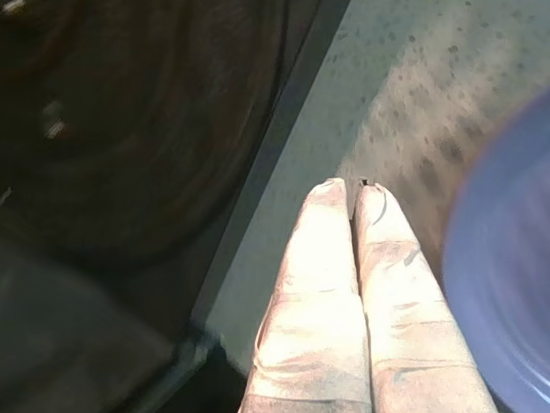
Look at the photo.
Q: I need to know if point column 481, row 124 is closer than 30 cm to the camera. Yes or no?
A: yes
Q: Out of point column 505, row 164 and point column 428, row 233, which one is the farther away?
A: point column 428, row 233
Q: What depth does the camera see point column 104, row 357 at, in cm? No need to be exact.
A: 31 cm
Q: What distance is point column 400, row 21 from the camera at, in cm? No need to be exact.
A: 23 cm
